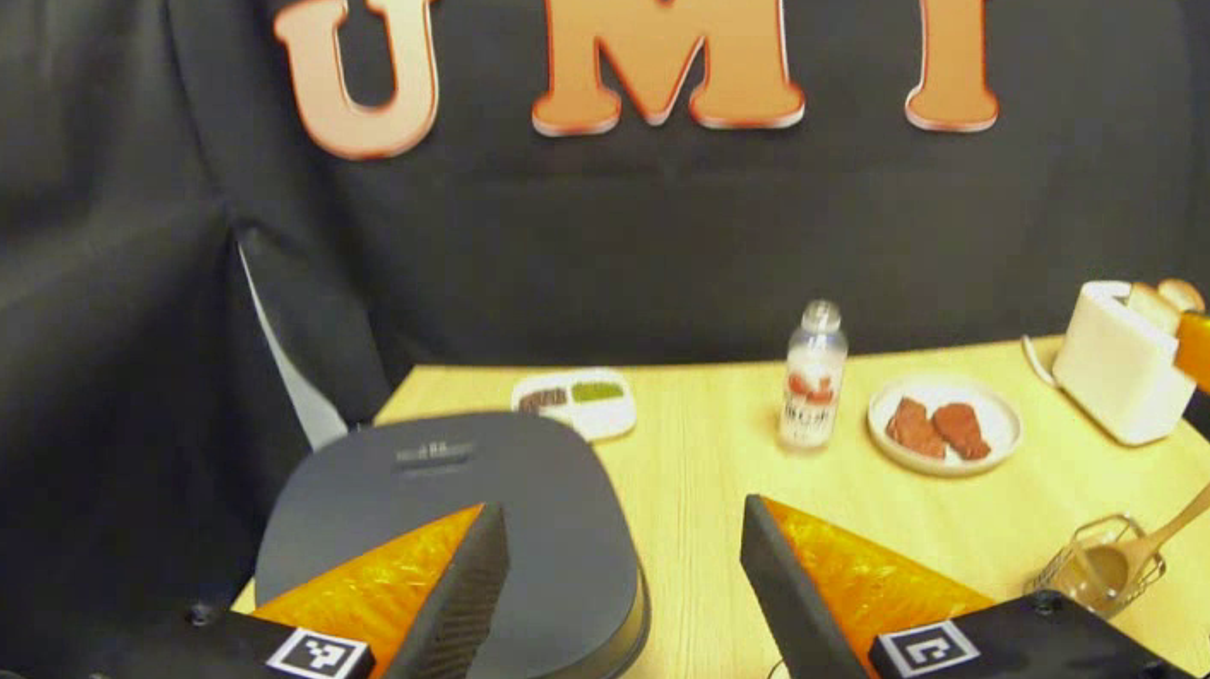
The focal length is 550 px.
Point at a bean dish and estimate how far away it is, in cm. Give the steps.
Position in the image: (575, 401)
Edges: (510, 405), (635, 405)
Span in the image = 635 − 510 = 125 px
True span ≈ 17.3 cm
Distance from the camera = focal length × true span ÷ span in the image = 550 × 17.3 ÷ 125 = 76.1 cm
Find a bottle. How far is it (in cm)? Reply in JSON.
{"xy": [812, 394], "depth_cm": 52.9}
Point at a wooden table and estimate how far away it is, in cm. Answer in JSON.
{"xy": [695, 508], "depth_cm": 51.2}
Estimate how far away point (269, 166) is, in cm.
88.2
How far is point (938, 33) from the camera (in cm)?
55.6
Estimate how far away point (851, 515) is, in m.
0.465
